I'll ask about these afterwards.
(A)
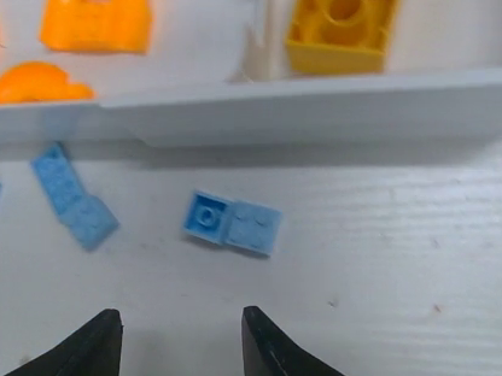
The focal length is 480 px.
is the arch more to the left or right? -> left
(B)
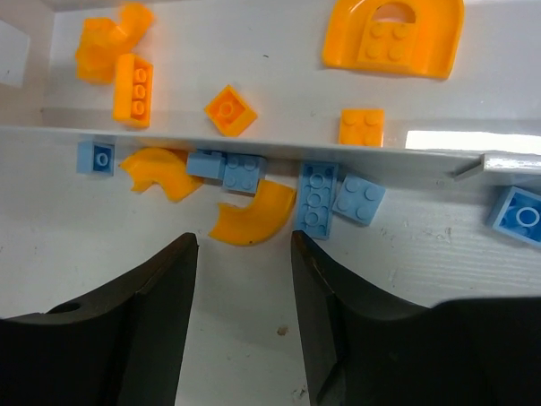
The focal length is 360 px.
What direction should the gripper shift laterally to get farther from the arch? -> left
